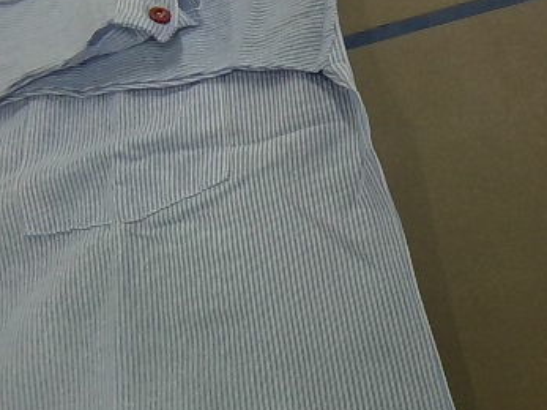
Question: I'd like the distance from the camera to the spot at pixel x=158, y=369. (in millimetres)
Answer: 340

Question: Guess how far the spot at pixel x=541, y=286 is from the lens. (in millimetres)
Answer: 313

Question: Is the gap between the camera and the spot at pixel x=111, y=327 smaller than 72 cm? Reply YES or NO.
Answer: YES

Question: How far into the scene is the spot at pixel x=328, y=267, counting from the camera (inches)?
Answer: 13.5

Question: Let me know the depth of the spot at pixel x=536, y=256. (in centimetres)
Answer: 32.0

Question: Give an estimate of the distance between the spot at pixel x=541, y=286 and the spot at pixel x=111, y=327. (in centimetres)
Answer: 20.3

